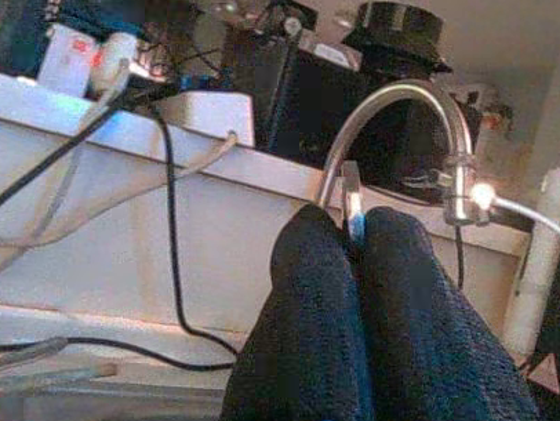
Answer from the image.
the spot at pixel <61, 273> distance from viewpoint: 511 mm
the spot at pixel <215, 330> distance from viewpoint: 589 mm
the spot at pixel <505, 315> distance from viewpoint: 777 mm
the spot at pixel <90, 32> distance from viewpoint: 548 mm
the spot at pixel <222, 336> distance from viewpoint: 587 mm
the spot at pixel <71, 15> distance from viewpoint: 542 mm
